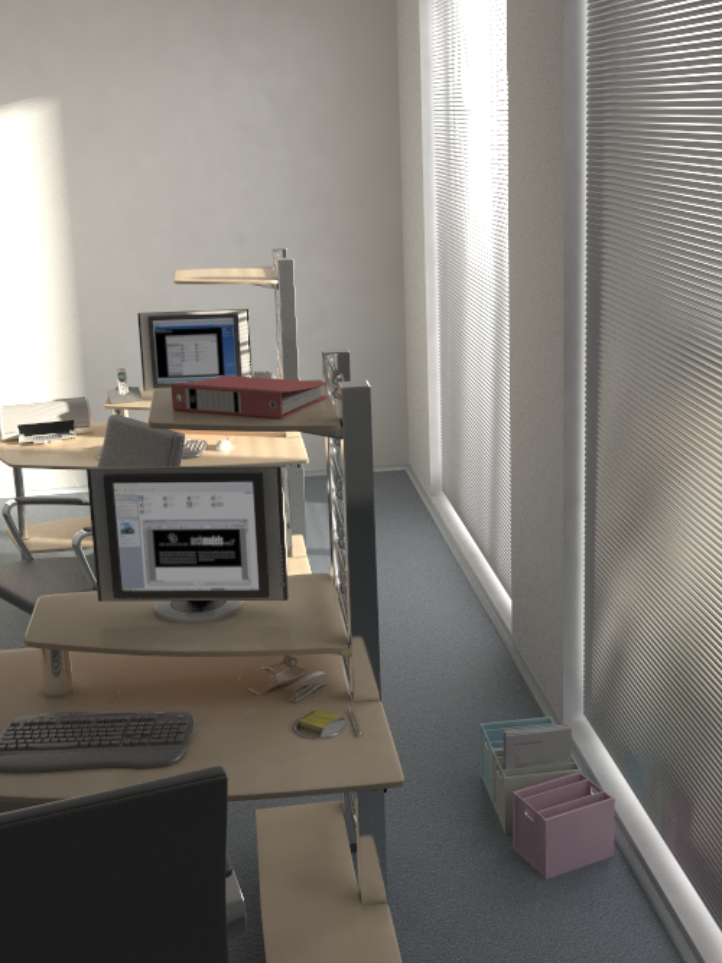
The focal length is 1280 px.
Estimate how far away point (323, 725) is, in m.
3.172
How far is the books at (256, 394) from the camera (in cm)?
337.0
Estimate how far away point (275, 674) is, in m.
3.400
